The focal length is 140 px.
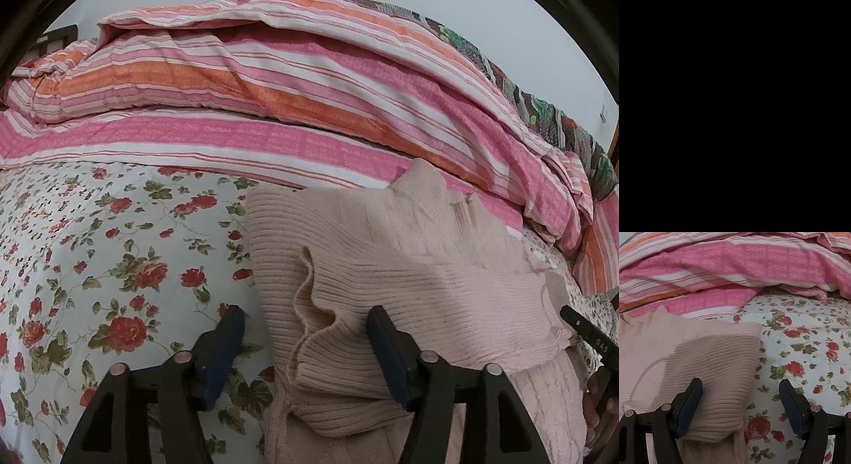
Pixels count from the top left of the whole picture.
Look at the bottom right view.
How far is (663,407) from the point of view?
72 millimetres

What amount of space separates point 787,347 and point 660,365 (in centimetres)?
15.8

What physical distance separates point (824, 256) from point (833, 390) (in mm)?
247

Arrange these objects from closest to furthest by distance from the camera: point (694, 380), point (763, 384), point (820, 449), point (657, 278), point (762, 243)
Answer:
point (820, 449)
point (694, 380)
point (763, 384)
point (762, 243)
point (657, 278)

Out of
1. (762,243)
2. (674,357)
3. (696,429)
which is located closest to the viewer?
(696,429)

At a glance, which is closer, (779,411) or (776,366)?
(779,411)

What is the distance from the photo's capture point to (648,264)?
0.20 metres

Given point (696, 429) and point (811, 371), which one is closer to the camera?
point (696, 429)

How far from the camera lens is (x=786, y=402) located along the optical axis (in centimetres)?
8.9

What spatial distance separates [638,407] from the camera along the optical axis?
0.355ft

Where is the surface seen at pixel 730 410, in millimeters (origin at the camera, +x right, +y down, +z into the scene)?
(-4, 45, 91)

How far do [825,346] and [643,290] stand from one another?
362 millimetres

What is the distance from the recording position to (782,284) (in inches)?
10.02

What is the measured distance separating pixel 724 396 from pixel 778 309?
19.2 centimetres

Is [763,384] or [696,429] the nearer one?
[696,429]

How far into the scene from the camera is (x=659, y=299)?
27.2 centimetres

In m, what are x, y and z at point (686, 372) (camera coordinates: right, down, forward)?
(-0.049, 0.025, 0.132)

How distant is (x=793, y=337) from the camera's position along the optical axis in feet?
0.57

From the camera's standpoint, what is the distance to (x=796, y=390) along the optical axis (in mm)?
118

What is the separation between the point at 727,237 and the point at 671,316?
0.604 ft

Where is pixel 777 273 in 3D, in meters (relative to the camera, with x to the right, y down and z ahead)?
(0.077, -0.136, 0.215)

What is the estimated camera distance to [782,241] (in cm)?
18.6

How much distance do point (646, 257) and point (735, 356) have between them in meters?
0.28
